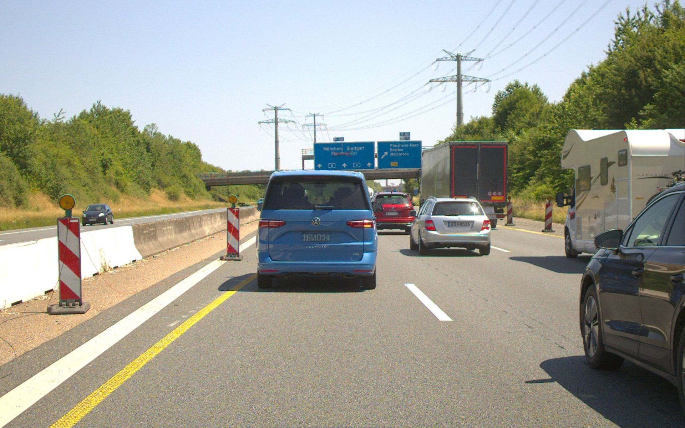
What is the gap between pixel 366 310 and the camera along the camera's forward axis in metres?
15.8

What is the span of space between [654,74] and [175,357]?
67.0m

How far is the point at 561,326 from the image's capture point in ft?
46.4

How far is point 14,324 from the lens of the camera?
14.2m

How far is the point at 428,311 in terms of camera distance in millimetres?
15565

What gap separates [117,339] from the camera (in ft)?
41.4

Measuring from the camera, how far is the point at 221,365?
10810mm

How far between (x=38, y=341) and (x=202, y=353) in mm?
1904

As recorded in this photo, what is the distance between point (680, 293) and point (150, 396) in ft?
12.7

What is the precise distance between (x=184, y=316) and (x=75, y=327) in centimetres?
158

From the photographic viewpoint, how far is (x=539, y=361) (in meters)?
11.0

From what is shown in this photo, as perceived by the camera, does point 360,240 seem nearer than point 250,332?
No

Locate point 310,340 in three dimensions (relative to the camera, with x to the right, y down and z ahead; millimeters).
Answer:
(-311, 1349, 12735)

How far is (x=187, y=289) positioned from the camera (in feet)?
62.0

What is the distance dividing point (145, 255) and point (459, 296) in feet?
38.0

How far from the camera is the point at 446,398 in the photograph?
9.02 meters

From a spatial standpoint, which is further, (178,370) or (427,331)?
(427,331)

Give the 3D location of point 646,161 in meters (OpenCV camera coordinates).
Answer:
(5.64, -0.88, 22.51)

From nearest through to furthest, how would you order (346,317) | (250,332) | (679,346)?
(679,346)
(250,332)
(346,317)

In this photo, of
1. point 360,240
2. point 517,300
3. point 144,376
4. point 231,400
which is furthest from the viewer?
point 360,240

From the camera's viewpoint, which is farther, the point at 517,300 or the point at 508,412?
the point at 517,300

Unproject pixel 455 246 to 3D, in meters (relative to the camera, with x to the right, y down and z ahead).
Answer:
(2.82, 0.89, 30.02)

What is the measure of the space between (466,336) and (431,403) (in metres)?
4.19
